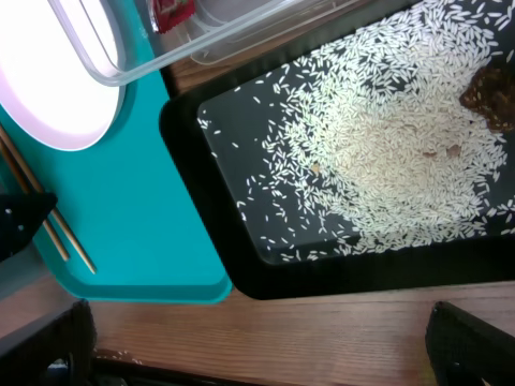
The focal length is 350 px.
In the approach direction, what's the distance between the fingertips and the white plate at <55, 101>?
Approx. 290 millimetres.
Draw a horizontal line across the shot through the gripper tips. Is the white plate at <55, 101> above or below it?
Above.
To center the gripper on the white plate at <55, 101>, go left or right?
Left.
